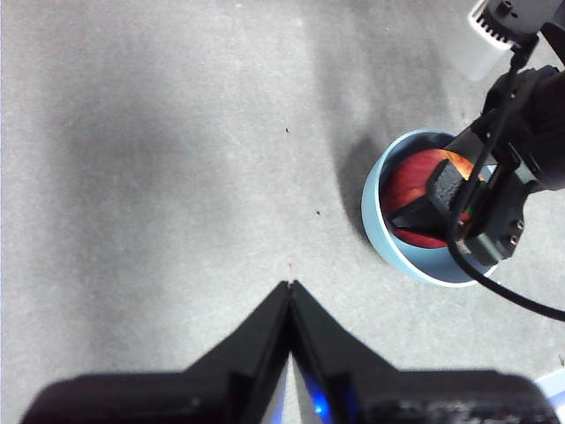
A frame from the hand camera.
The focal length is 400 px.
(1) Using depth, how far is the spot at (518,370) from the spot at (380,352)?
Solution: 139 mm
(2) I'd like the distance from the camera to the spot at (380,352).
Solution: 311 mm
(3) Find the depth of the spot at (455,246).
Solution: 260 mm
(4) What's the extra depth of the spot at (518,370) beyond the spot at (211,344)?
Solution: 80 mm
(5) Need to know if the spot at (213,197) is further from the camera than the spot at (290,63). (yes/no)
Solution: no
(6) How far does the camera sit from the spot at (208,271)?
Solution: 282 mm
